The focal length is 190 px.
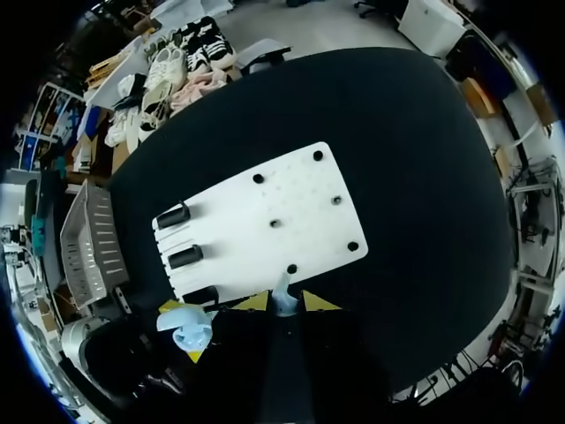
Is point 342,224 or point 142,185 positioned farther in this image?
point 142,185

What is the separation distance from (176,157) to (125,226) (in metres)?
0.19

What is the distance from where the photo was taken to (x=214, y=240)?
24.1 cm

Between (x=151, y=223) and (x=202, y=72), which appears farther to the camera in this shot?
(x=202, y=72)

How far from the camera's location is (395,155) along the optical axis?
220mm

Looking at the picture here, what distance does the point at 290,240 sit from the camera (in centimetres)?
23.0

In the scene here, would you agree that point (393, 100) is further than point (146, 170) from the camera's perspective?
No

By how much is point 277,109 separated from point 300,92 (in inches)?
1.90

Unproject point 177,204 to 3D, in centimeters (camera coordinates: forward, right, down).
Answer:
(25.6, -17.0, -2.7)

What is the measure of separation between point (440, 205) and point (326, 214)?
0.19m

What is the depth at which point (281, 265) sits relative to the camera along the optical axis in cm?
23.2

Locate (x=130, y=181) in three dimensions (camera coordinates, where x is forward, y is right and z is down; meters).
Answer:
(0.274, -0.318, -0.082)

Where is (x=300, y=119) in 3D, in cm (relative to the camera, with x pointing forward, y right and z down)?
(23.5, 2.0, -14.4)

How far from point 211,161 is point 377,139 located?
24.3 cm

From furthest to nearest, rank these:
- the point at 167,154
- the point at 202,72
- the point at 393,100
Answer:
the point at 202,72 > the point at 167,154 > the point at 393,100

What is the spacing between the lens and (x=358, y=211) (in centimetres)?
22.7

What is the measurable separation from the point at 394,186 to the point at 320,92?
0.18 metres

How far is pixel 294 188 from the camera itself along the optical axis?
229 mm

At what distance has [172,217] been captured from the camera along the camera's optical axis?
22.5 cm

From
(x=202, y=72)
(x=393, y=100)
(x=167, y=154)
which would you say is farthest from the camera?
(x=202, y=72)

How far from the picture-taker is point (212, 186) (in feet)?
0.79

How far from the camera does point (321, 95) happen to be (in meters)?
0.23

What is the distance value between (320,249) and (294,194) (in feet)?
0.25
